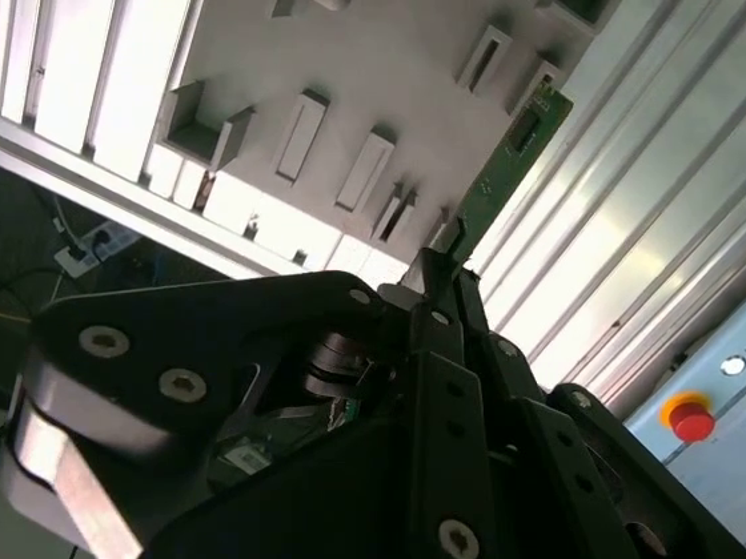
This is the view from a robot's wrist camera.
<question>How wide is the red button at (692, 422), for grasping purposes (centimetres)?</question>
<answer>~3.1 cm</answer>
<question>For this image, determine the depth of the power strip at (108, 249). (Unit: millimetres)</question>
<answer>~1308 mm</answer>
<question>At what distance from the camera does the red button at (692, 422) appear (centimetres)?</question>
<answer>~38.2 cm</answer>
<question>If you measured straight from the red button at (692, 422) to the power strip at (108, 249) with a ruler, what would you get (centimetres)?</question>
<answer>~135.2 cm</answer>
